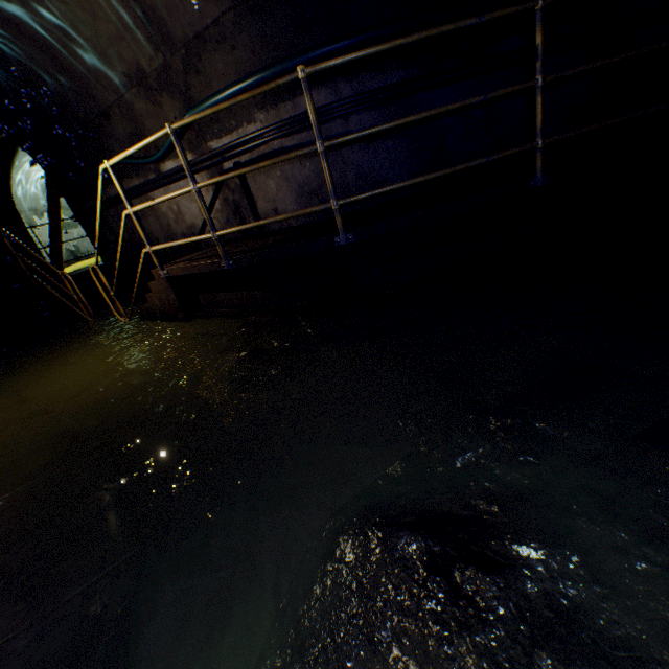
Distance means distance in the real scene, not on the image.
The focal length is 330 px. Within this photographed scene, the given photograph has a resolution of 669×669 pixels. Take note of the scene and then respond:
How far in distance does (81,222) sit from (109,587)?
8.58m

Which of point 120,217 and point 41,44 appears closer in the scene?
point 41,44

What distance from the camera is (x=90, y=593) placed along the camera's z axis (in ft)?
4.92

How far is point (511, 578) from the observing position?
106 cm

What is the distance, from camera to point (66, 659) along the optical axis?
4.21ft

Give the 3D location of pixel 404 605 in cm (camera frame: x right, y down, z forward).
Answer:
(22, 85, 105)

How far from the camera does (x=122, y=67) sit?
14.7 ft

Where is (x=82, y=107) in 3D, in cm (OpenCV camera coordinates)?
(-402, -362, 533)

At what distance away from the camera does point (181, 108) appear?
449 centimetres

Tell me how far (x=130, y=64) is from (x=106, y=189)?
2749 mm

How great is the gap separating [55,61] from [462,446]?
7.12 m

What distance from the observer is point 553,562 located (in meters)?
1.12

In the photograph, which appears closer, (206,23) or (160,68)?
(206,23)

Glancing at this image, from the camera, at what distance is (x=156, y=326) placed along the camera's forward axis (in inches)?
201

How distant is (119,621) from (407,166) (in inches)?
179

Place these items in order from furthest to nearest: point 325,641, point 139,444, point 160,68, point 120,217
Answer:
point 120,217 → point 160,68 → point 139,444 → point 325,641

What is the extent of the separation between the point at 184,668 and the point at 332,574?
26.6 inches

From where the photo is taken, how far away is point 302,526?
167 cm

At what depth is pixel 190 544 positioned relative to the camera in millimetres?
1748

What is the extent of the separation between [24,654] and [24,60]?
7.18 metres

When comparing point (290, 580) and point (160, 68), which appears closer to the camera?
point (290, 580)

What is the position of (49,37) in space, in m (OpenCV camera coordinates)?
(-3.79, -3.96, 4.45)

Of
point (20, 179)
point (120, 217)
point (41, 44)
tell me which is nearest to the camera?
point (41, 44)
